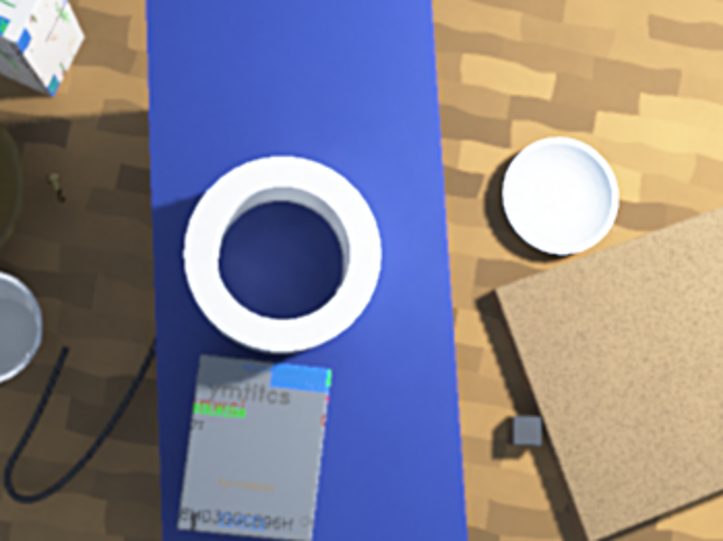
Where along the depth axis is the box at pixel (255, 449), counting from the camera?
A) 269 millimeters
B) 407 millimeters
C) 617 millimeters
D) 177 millimeters
Answer:
C
What's the camera depth reading for the bowl at pixel (560, 195)?
A) 1017 millimeters
B) 1490 millimeters
C) 694 millimeters
D) 473 millimeters
Answer:
A
Which one is more distant from the lens: the spot at (453, 79) or the spot at (250, 209)?
A) the spot at (250, 209)
B) the spot at (453, 79)
Answer:
B
Which is closer to where the photo was taken from, the spot at (269, 316) or the spot at (606, 46)?
A) the spot at (606, 46)
B) the spot at (269, 316)
Answer:
B
Camera distance of the spot at (457, 155)?
A) 1015 millimeters
B) 2229 millimeters
C) 210 millimeters
D) 462 millimeters
Answer:
A
Distance from the box at pixel (255, 449) to the bowl at pixel (560, 195)?
A) 735 millimeters
B) 498 millimeters
Answer:
B
The spot at (631, 83) and the spot at (250, 209): distance?
A) 803 millimeters
B) 520 millimeters
Answer:
B
How far does the spot at (631, 83) lie from the point of view of this shot?
A) 1753 millimeters
B) 2954 millimeters
C) 1040 millimeters
D) 4979 millimeters
Answer:
C
